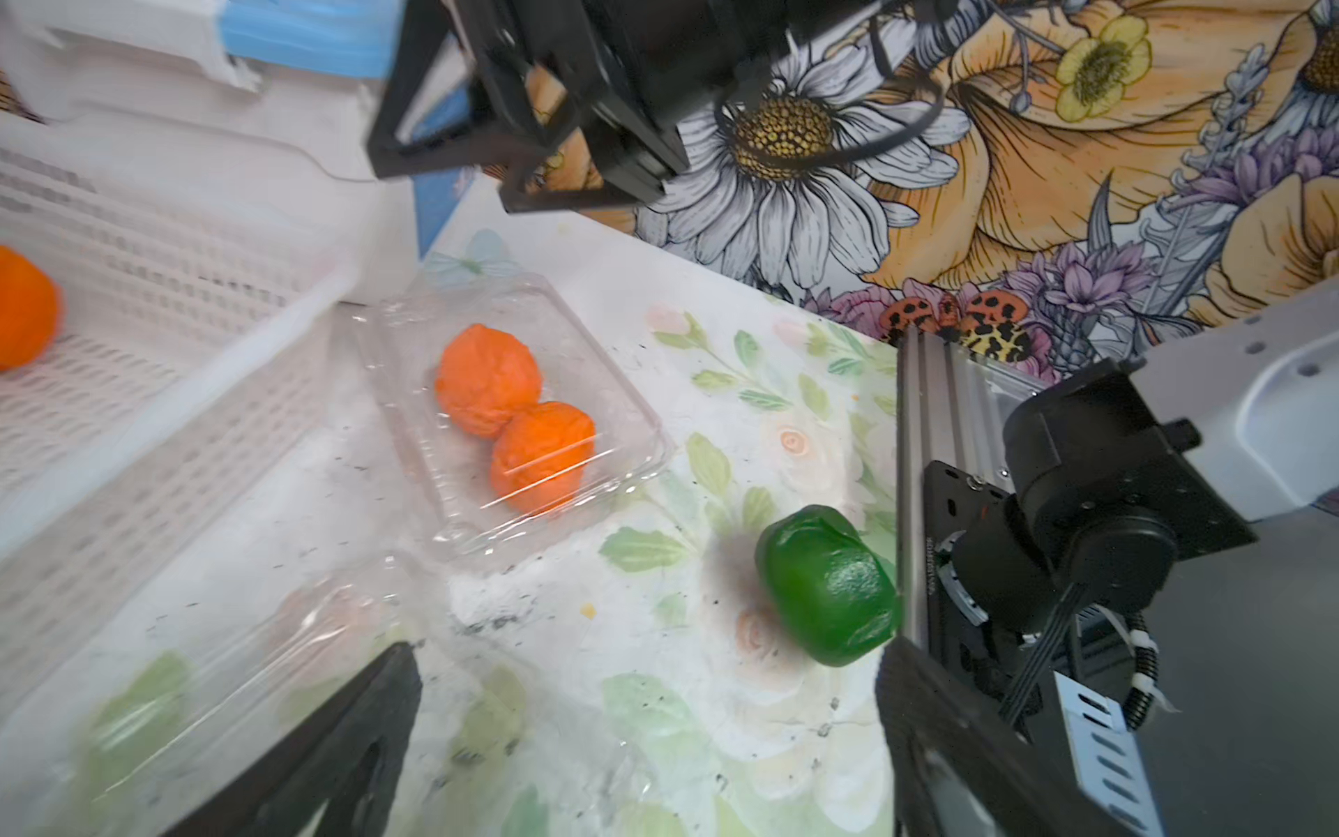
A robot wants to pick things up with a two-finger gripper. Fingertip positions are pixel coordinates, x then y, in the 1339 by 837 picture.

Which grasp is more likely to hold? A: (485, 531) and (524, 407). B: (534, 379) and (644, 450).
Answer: A

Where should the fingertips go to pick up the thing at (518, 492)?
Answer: [[480, 453], [605, 481]]

